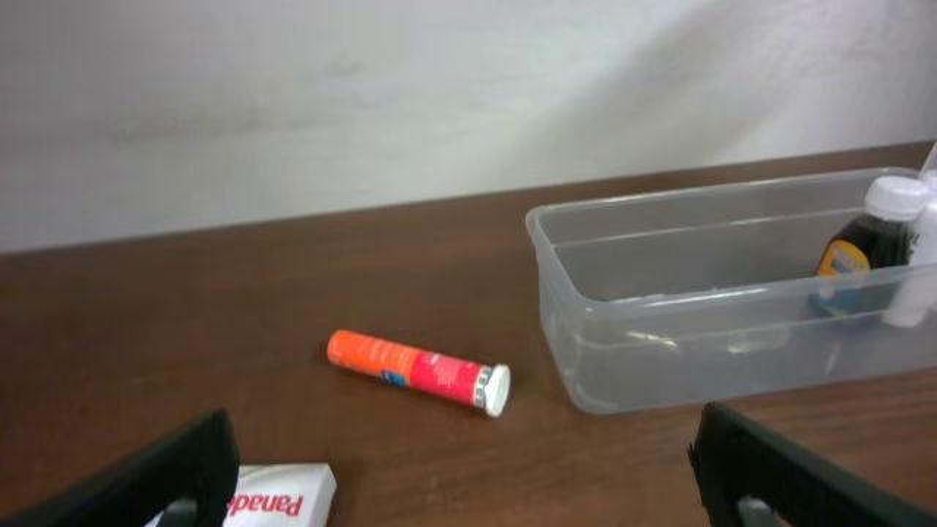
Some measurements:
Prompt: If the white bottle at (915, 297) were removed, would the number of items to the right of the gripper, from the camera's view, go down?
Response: yes

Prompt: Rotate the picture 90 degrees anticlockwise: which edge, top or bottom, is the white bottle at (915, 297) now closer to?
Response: top

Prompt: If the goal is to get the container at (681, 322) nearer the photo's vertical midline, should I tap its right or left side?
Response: right

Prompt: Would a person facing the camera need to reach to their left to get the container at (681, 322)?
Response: yes

